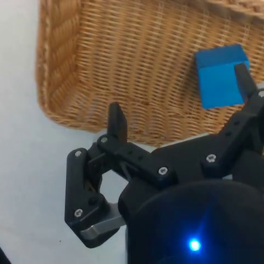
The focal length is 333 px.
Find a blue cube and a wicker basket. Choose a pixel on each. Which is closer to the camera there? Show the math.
Blue cube: at (221, 82), depth ~ 35.1 cm
Wicker basket: at (119, 60), depth ~ 40.0 cm
Compare the depths: 35.1 < 40.0
Closer: blue cube
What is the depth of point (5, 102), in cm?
46.0
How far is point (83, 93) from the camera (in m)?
0.426
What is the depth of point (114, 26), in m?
0.379
